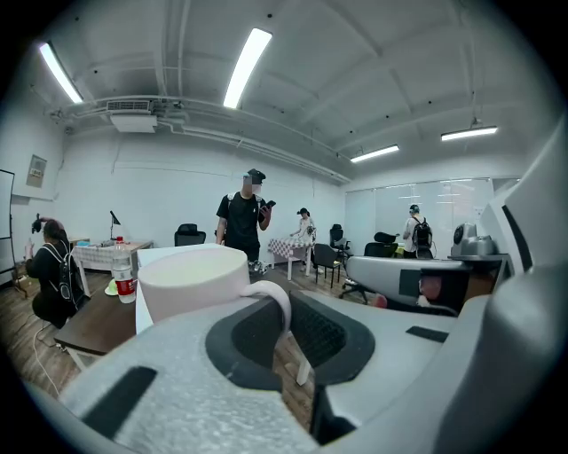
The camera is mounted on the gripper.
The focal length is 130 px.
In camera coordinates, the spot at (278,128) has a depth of 2.7 m.
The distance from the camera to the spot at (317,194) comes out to 4.0 m.
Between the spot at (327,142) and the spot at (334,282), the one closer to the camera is the spot at (334,282).
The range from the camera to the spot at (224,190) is 2.7 m.
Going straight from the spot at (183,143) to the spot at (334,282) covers 4.2 m.
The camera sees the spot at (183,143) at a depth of 2.1 m.
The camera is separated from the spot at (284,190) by 3.4 m.
